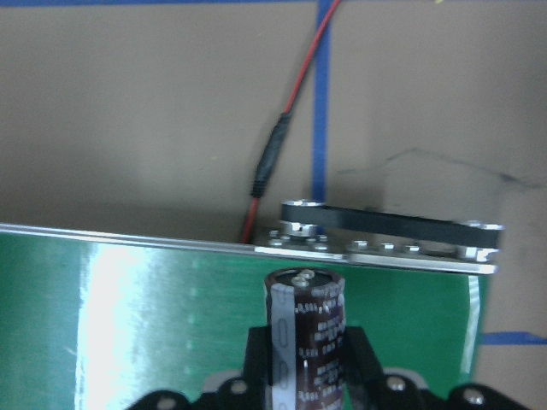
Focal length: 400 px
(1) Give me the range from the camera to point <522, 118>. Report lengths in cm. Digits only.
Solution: 26.2
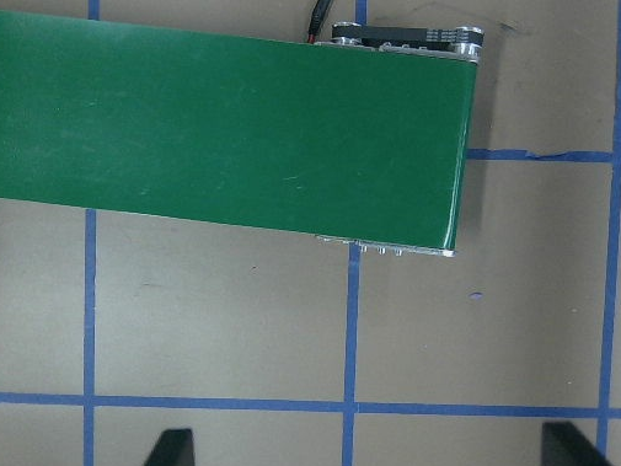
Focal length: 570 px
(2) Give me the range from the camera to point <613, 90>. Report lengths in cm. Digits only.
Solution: 51.1
